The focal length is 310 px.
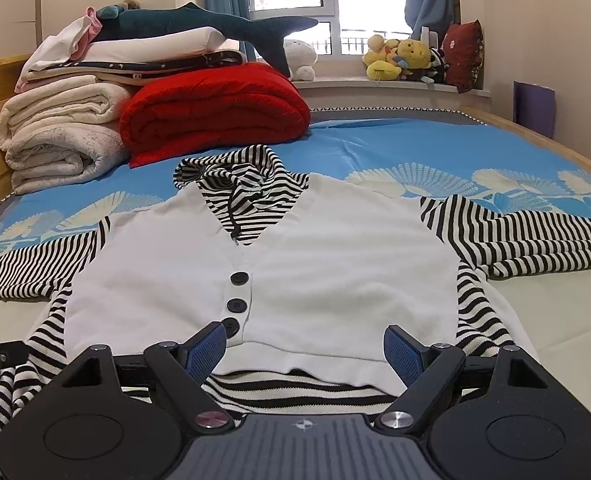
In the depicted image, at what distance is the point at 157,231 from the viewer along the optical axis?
1.587 feet

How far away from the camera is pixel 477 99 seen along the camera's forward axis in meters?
1.31

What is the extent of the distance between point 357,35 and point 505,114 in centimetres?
125.4

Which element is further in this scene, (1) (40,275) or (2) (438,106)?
(2) (438,106)

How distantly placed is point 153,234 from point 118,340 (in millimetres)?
225

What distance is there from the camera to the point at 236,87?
0.81 m

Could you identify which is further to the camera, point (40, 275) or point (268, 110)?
point (268, 110)

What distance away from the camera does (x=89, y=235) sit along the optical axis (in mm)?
500

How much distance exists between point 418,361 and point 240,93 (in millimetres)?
880

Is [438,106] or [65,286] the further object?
[438,106]

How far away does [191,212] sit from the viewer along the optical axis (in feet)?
1.78

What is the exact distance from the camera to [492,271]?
329 millimetres

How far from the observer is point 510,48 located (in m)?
1.06

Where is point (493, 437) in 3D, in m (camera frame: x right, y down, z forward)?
(0.039, 0.038, 0.043)

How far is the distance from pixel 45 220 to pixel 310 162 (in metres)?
0.72

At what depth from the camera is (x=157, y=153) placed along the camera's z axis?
2.928 ft

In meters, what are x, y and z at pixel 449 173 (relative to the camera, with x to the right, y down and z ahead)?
(0.343, -0.152, 0.628)

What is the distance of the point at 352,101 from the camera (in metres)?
1.34

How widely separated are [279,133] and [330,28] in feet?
5.27

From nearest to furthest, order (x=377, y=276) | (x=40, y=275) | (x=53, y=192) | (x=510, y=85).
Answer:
(x=377, y=276)
(x=40, y=275)
(x=53, y=192)
(x=510, y=85)

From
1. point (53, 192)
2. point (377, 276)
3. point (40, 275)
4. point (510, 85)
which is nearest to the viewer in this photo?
point (377, 276)

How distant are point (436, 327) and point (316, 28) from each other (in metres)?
2.32

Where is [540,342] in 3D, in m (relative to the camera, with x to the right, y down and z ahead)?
(0.251, 0.101, 0.234)
